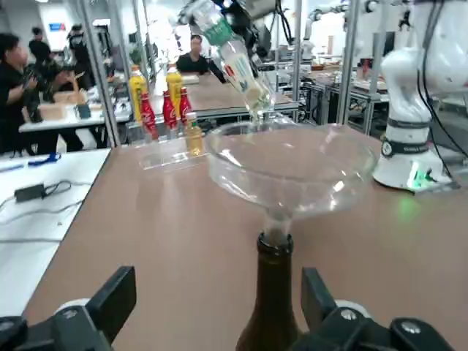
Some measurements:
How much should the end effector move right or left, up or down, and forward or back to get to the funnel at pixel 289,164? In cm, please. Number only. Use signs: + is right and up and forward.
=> 5.0, 5.4, 7.8
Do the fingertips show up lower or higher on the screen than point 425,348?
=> Higher.
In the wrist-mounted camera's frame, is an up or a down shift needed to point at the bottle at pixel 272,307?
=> down
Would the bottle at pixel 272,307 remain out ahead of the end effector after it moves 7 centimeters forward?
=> Yes.
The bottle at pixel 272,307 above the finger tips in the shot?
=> No.
